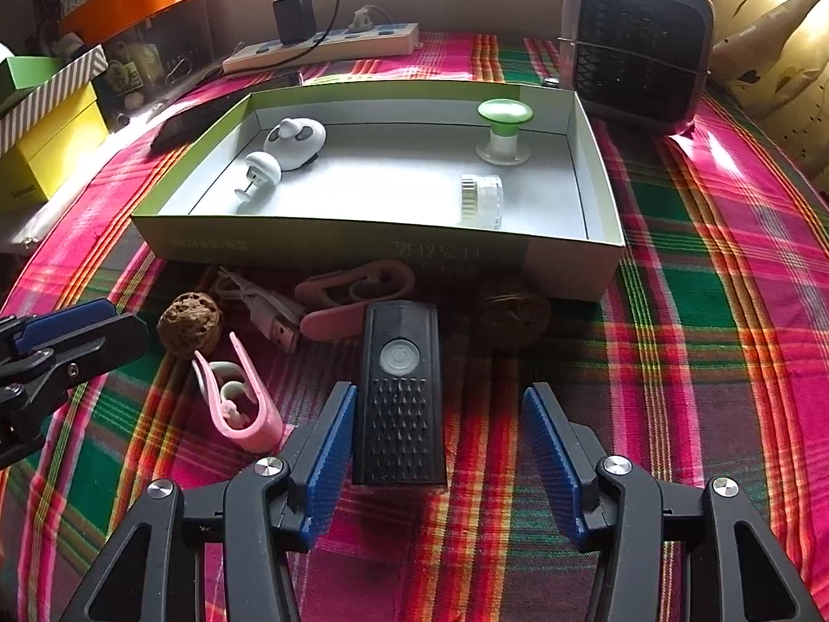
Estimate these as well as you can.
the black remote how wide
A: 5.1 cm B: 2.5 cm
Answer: B: 2.5 cm
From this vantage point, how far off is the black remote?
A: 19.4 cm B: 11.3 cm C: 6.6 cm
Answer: B: 11.3 cm
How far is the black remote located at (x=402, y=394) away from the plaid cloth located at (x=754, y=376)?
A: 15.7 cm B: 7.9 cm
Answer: A: 15.7 cm
